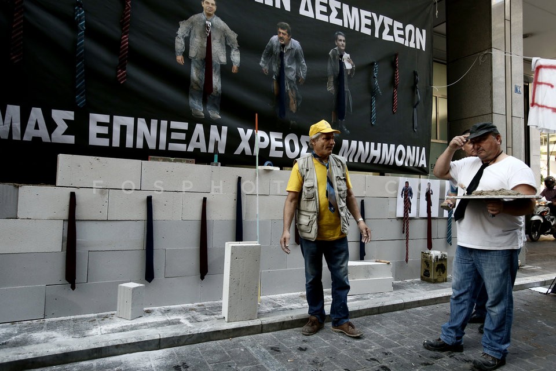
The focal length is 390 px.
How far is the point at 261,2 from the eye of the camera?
229 inches

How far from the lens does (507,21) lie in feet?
27.5

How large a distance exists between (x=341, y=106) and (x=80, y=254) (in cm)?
446

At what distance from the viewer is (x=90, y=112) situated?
4672mm

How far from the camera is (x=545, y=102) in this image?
742cm

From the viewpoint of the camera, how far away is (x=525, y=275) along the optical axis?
734cm

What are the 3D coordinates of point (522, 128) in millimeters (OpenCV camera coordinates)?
(5262, -1217, 8367)

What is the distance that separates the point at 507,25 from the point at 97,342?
374 inches

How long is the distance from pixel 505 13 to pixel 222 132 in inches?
277

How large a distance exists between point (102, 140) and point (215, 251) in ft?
6.54

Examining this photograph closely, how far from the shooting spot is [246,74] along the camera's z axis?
5672mm

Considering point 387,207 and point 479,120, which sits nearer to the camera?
point 387,207

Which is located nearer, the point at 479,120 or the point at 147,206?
the point at 147,206

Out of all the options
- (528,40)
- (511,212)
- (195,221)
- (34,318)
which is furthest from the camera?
(528,40)

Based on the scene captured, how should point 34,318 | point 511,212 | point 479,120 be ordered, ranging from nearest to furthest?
point 511,212, point 34,318, point 479,120

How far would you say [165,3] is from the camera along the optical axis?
5090 mm

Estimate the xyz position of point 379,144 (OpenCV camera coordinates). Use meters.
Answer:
(1.81, -0.73, 6.92)

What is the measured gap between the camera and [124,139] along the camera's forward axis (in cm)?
484

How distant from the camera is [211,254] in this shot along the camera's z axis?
17.0 feet

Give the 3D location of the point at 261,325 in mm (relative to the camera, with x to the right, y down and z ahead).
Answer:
(-182, 1544, 4285)

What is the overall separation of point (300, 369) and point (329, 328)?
112cm

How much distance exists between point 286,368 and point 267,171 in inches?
112

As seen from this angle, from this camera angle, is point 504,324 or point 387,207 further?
point 387,207
